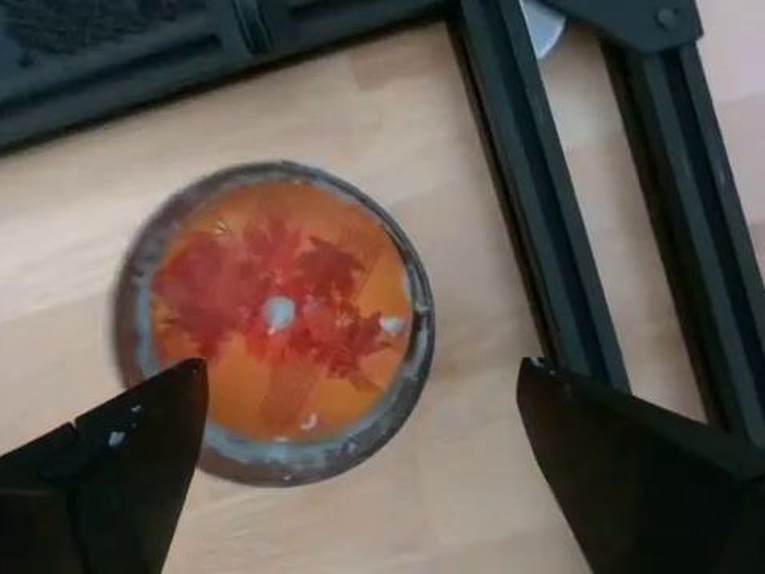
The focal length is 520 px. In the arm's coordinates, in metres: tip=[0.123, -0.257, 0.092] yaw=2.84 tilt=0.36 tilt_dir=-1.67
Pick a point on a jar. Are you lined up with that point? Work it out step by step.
Jar: at (273, 316)
Where the gripper would land: (358, 364)
Error right in the picture ~ -0.022 m
Error up in the picture ~ 0.012 m
Picture right, in the arm's axes = (cos(yaw), sin(yaw)) = (cos(2.84), sin(2.84)) = (-0.955, 0.297)
Picture up, in the arm's axes = (-sin(yaw), cos(yaw)) = (-0.297, -0.955)
Move = error right * picture right + error up * picture up = -0.022 * (-0.955, 0.297) + 0.012 * (-0.297, -0.955) = (0.017, -0.018) m
Goal = tip + move = (0.123, -0.257) + (0.017, -0.018) = (0.140, -0.275) m
Length of the move = sqrt(0.017**2 + (-0.018)**2) = 0.025 m
Lined up (within 0.02 m)? 0.025 >= 0.02, so no
